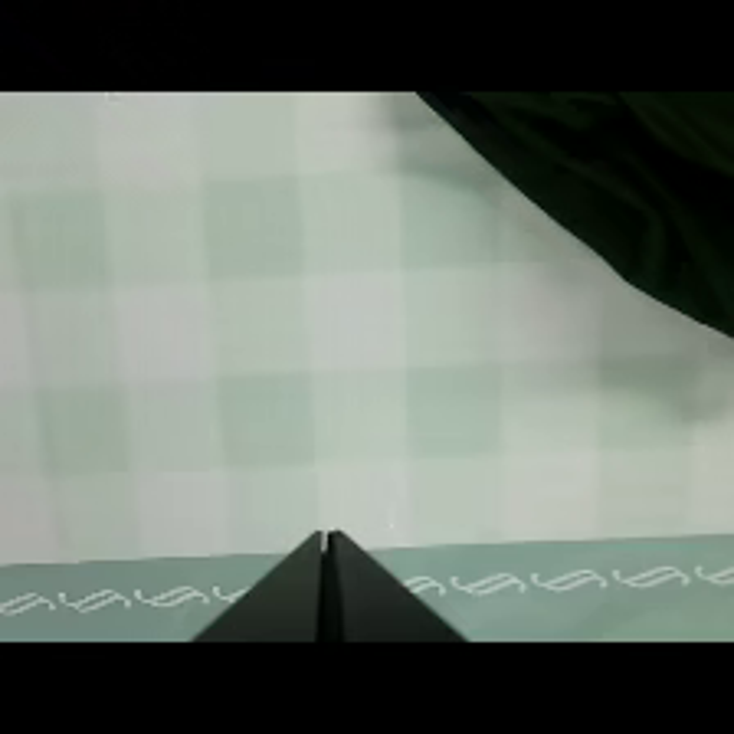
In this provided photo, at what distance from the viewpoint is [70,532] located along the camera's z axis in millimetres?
345

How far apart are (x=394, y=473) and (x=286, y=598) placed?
7.55 inches

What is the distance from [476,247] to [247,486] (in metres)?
0.144

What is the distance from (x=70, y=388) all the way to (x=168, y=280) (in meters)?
0.066

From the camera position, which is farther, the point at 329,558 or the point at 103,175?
the point at 103,175

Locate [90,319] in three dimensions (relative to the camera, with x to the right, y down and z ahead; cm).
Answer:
(-9.9, -3.8, 32.5)

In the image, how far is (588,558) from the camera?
34.0cm

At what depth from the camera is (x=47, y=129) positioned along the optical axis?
0.308m

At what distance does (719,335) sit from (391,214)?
0.486ft

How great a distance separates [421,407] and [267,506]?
0.270 ft

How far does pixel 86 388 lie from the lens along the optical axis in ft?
1.089

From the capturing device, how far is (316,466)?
335 mm

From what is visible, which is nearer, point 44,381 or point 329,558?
point 329,558

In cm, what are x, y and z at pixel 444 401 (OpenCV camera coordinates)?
(5.5, -0.3, 32.8)

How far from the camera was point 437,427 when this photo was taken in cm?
33.0

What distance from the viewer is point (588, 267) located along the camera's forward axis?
315 mm

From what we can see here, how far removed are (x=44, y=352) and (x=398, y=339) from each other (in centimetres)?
15.5

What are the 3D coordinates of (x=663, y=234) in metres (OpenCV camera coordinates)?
(0.133, -0.067, 0.290)

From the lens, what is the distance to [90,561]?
347 mm

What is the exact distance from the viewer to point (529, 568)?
0.342 m

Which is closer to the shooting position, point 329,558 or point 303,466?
point 329,558
